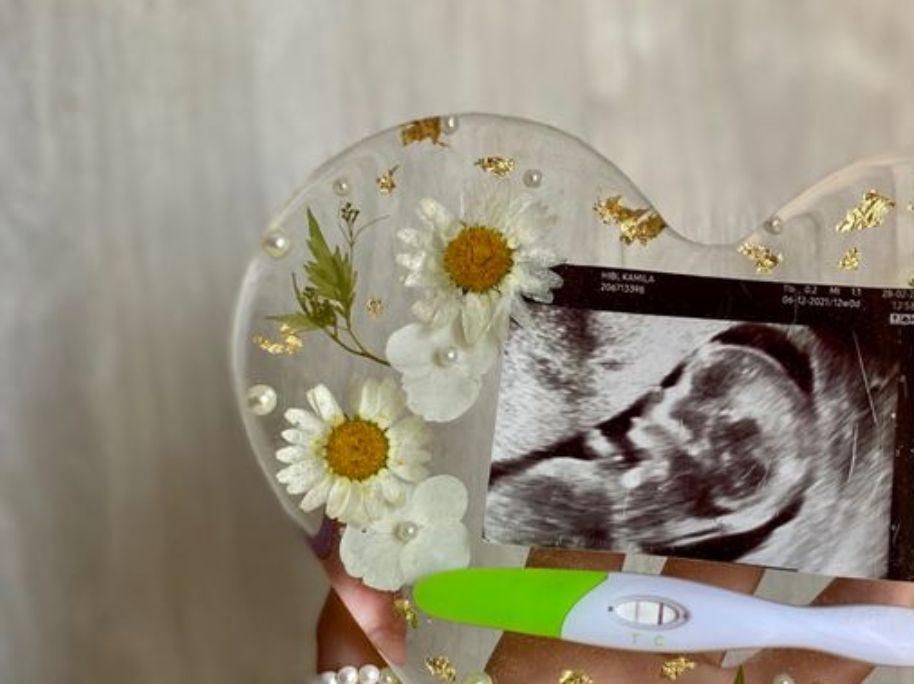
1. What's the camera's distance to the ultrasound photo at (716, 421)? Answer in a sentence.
That's 20.9 inches.
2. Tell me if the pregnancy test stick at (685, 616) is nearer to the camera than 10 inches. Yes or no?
no
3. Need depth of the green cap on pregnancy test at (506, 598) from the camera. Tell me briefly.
Maybe 20.9 inches.
